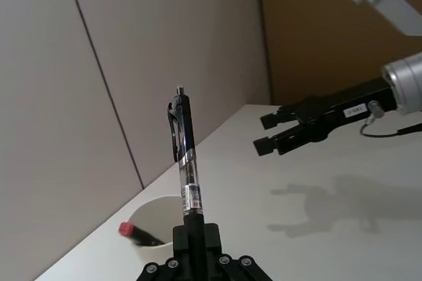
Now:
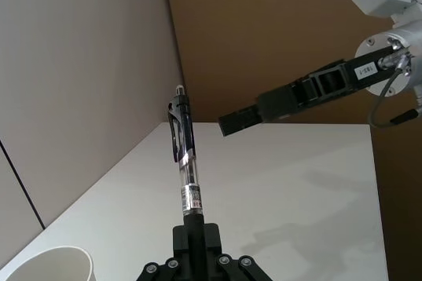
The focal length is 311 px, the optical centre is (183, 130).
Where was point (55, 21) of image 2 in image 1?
[161, 8]
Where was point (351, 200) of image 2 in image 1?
out of view
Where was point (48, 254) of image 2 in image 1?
[162, 200]
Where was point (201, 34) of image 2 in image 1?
[291, 18]
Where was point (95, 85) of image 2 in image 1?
[190, 66]
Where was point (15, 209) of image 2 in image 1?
[123, 168]
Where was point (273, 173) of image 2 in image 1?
[361, 157]
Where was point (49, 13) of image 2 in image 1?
[157, 1]
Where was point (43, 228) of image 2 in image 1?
[142, 187]
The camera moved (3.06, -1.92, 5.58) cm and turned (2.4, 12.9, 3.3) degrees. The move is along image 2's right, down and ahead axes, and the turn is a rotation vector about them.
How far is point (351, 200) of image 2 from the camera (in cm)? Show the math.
Match in image 1: out of view, so can't triangulate
Depth ≈ 47.9 cm
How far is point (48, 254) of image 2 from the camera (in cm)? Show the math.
Match in image 1: (162, 200)
Lens distortion: small
Without the rotation = (162, 200) rotated by (-2.4, -12.9, -3.3) degrees = (93, 220)
Shift in x = 93 - 48 = 45 px
Pixels from centre = 93 - 183 = -90 px
Depth = (focal length · move right - pixels from centre · move ahead) / shift = (311 · 3.06 - (-90) · 5.58) / 45 = (951.66 - (-502.2)) / 45 = 1453.86 / 45 = 32.3 cm
